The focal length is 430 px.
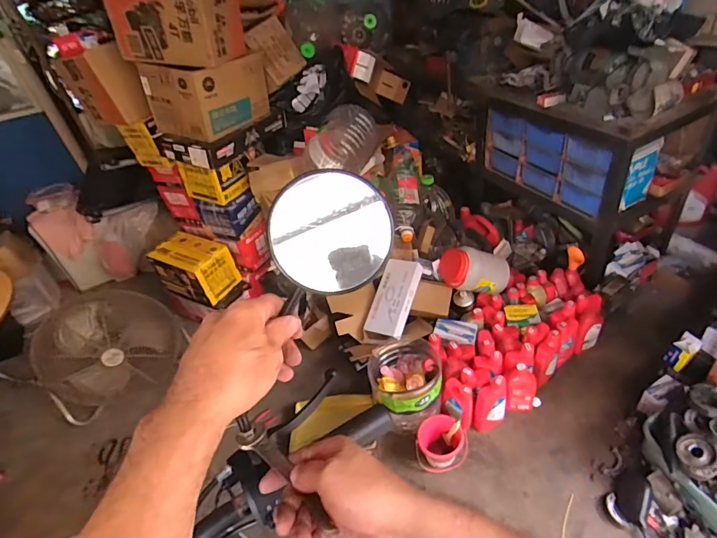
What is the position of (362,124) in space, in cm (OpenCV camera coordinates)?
(2.5, -69.2, 206.3)

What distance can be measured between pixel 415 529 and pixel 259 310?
0.204 meters

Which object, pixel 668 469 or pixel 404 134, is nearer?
pixel 668 469

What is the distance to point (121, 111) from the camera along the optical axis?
1.900 metres

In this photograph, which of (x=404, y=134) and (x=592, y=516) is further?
(x=404, y=134)

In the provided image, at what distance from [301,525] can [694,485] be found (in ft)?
4.705

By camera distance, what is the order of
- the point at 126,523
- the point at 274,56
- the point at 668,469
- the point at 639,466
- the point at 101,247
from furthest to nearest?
1. the point at 101,247
2. the point at 274,56
3. the point at 639,466
4. the point at 668,469
5. the point at 126,523

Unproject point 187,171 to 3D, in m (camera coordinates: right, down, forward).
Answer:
(-0.724, -0.416, 1.931)

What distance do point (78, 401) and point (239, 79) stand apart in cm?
143.6

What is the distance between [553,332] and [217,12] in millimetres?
1737

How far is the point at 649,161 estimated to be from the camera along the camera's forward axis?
171.7 cm

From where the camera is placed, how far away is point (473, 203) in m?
2.406

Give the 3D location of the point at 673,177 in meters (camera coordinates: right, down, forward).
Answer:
(1.490, -0.430, 1.881)

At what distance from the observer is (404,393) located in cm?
145.8

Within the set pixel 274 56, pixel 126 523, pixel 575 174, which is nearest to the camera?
pixel 126 523

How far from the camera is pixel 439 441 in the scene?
1.546 m

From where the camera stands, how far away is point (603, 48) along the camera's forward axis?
1392 mm

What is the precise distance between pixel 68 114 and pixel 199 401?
265.0 centimetres

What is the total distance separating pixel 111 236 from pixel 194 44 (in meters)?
1.300

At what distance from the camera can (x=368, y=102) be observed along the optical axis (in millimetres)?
2736

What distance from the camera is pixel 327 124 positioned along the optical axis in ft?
7.104

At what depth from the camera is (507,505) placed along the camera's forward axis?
1406mm
